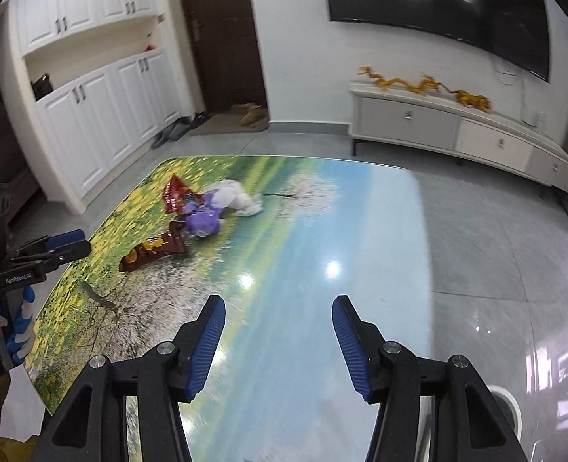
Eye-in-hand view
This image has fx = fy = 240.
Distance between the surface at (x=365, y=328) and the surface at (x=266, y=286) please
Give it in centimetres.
About 19 centimetres.
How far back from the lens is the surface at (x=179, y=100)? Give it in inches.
About 83 inches.
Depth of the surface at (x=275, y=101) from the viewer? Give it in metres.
About 1.58 metres.
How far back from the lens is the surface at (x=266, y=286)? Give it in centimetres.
About 27 centimetres.
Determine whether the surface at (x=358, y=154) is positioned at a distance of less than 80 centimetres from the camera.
Nope.
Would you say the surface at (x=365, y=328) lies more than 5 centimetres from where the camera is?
Yep.
